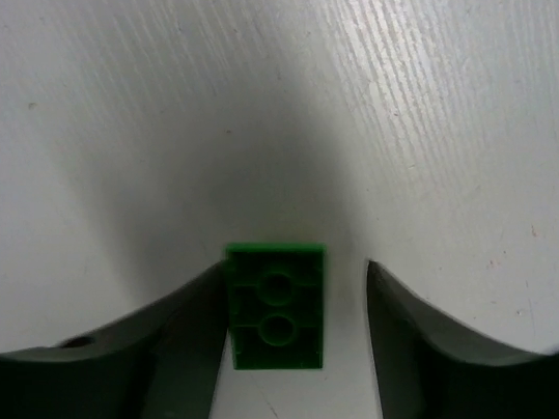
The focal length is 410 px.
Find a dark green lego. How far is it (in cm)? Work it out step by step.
Pixel: (273, 278)
Edge pixels: (229, 306), (323, 306)
Span in pixels = 323 − 229 = 94 px
Actual span ≈ 3.1 cm
Depth = focal length × actual span ÷ span in pixels = 410 × 3.1 ÷ 94 = 13.5 cm
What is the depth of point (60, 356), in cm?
6.1
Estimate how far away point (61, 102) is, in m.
0.148
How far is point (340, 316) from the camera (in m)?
0.185
